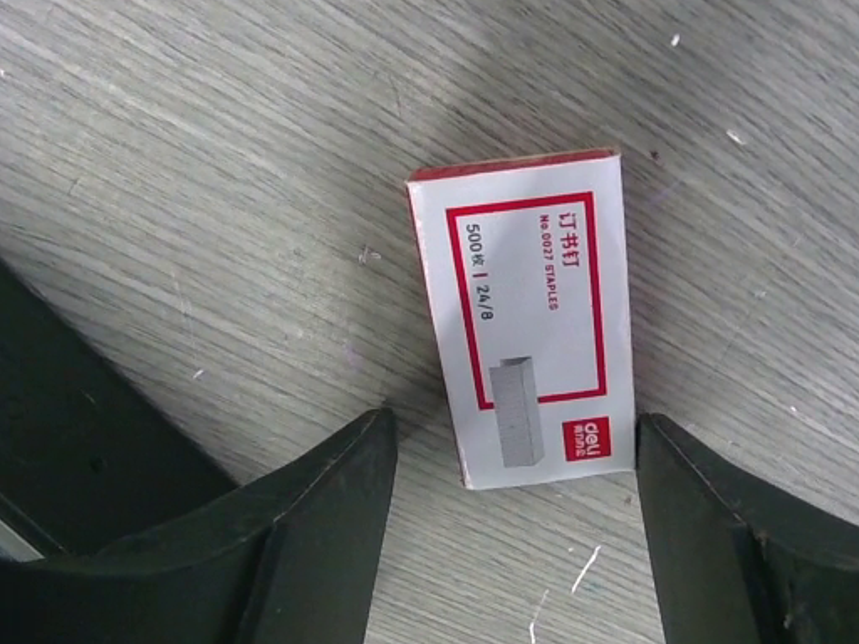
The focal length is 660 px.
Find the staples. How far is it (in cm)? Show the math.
Pixel: (525, 329)
Opposite edges: (435, 331), (629, 310)
Size in pixels = sqrt((629 - 435)^2 + (331 - 310)^2) = 195 px
Actual size: about 3.8 cm
Distance from the camera = focal length * actual size / size in pixels = 660 * 3.8 / 195 = 12.9 cm
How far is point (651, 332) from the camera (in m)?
0.144
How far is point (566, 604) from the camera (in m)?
0.177
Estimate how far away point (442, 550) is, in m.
0.168
